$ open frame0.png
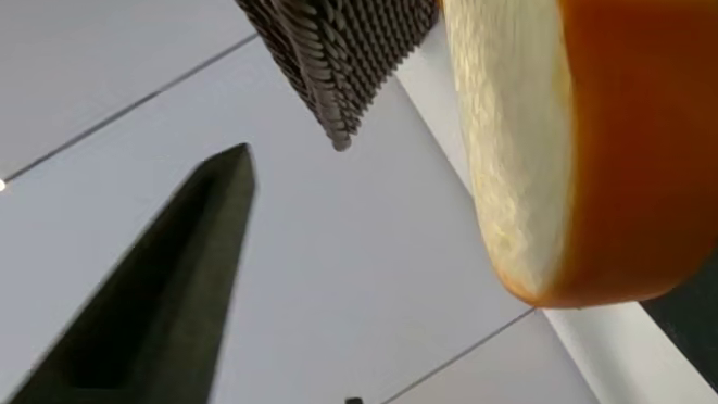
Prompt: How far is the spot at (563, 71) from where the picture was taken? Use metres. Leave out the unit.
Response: 0.081

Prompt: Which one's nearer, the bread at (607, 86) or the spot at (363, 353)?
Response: bread at (607, 86)

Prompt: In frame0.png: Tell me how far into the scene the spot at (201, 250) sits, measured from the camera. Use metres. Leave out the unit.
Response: 0.100

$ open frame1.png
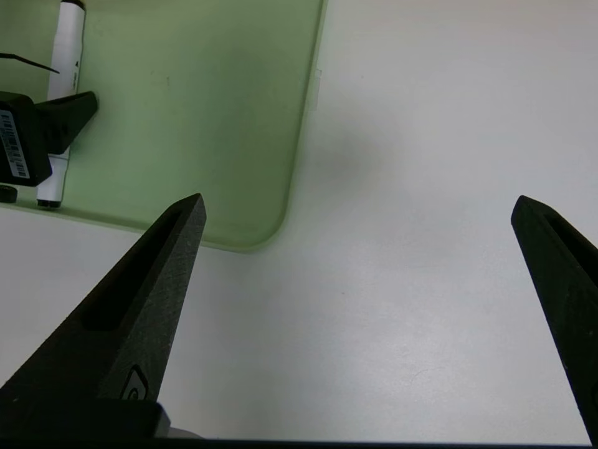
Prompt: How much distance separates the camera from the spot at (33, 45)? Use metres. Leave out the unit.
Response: 0.318

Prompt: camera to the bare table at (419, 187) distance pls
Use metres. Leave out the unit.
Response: 0.290

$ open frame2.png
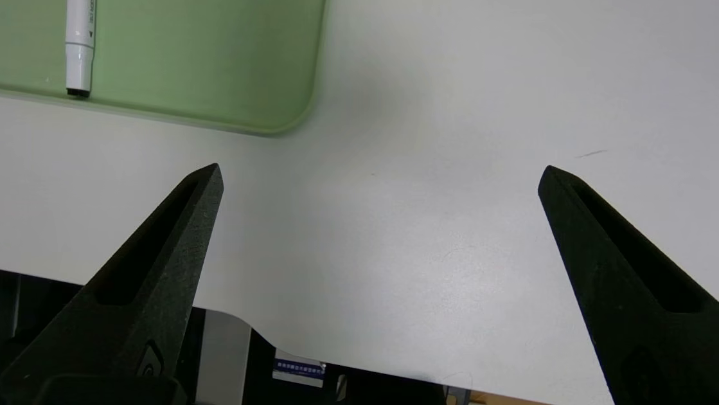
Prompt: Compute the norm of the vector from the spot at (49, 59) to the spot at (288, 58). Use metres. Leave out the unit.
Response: 0.185

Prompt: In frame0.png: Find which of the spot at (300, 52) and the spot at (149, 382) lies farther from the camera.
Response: spot at (300, 52)

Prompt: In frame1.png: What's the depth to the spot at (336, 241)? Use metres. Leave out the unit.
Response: 0.296

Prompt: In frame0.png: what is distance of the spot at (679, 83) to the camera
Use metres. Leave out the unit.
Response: 0.078

